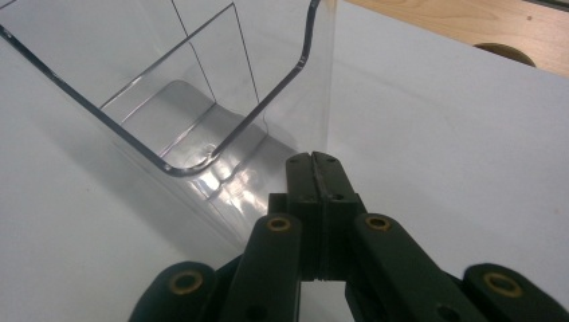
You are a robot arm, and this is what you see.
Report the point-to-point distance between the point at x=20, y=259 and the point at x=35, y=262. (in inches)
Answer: 0.3
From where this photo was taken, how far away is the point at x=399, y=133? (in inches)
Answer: 6.4
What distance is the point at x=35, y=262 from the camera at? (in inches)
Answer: 5.7
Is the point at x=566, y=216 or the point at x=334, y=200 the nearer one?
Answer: point at x=334, y=200
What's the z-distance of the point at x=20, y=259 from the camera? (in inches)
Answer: 5.8
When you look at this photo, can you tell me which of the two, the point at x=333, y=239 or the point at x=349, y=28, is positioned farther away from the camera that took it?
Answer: point at x=349, y=28
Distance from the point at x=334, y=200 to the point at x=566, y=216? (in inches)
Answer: 5.0
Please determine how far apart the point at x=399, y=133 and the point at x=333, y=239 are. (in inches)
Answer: 4.1
